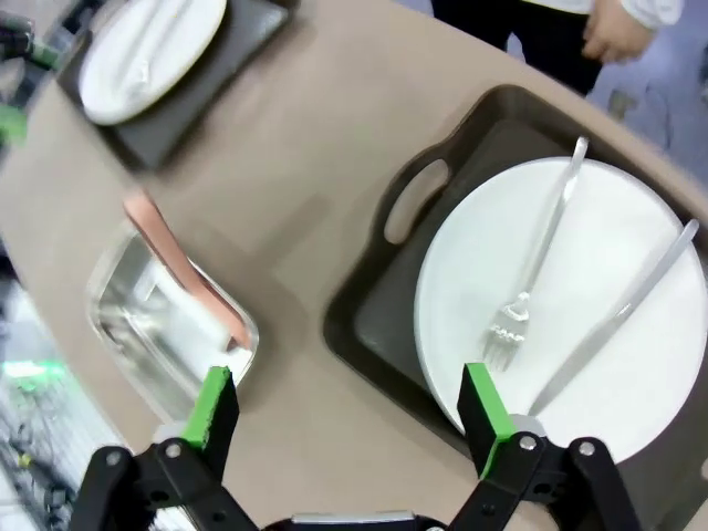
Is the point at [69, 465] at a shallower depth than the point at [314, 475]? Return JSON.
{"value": false}
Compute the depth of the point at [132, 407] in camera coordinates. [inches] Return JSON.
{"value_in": 15.4}
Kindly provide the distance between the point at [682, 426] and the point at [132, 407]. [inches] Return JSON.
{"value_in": 22.1}
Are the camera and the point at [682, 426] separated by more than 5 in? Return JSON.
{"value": true}
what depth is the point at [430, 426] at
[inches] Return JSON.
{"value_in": 11.6}
